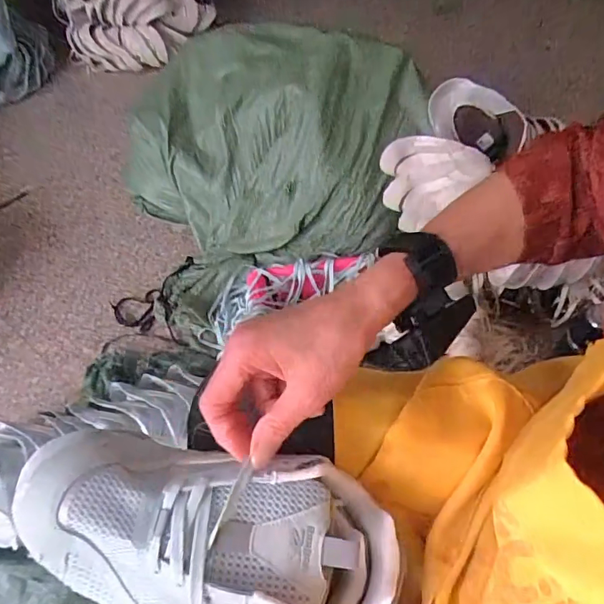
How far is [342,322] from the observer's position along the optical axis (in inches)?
11.72

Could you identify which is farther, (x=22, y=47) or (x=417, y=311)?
(x=22, y=47)

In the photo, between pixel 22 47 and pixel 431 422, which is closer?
pixel 431 422

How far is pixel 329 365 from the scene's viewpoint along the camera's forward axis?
0.958ft

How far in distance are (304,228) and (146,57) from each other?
3.539 feet

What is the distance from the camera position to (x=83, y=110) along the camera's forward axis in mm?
1415

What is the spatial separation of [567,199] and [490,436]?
0.592 ft

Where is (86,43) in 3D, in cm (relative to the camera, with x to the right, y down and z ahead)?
(-77.6, -92.9, 167.6)

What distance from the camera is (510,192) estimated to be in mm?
339

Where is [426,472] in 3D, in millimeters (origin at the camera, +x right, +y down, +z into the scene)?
(92, 126, 345)

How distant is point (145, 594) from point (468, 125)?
2.662 ft

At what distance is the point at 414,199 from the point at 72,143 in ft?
3.475

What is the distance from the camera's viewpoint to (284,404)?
0.988 ft

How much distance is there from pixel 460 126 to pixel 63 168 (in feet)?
3.449

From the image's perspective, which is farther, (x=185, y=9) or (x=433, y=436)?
(x=185, y=9)

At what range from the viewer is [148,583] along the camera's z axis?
0.277 meters

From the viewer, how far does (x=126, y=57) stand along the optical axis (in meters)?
1.588

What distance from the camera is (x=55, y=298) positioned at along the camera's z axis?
1028 millimetres

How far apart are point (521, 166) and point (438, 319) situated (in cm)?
12.9

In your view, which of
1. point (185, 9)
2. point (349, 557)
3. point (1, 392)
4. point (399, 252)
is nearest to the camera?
point (349, 557)

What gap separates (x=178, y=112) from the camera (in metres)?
0.982

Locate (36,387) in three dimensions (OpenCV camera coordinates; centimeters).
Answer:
(-51.2, 16.4, 89.8)

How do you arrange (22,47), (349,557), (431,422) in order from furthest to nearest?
1. (22,47)
2. (431,422)
3. (349,557)
